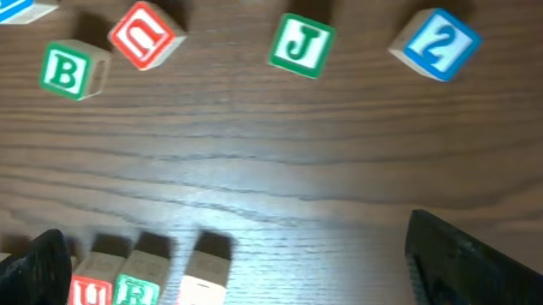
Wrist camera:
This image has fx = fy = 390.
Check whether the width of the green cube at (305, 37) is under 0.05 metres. Yep.
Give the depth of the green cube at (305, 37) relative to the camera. Around 0.217 metres.
